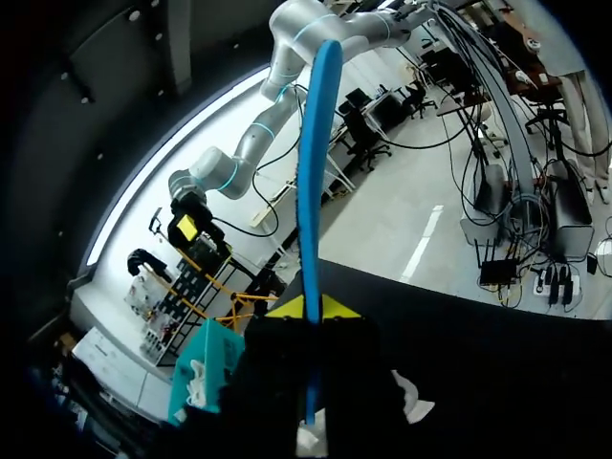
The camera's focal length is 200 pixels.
Estimate depth: point (241, 351). Tell me briefly.
Answer: The photo places point (241, 351) at a depth of 1.7 feet.
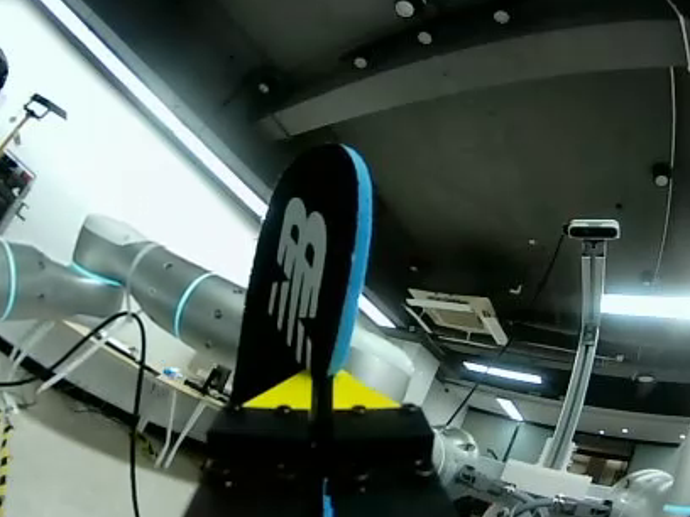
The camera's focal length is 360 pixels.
Estimate depth: point (479, 163). Tell me briefly.
Answer: The photo places point (479, 163) at a depth of 8.9 feet.
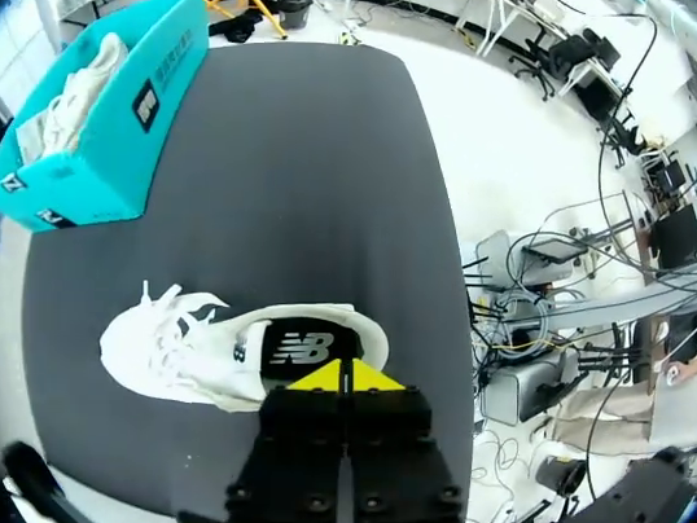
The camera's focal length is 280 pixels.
Estimate depth: point (134, 382). Tell me briefly.
Answer: The photo places point (134, 382) at a depth of 0.6 feet.
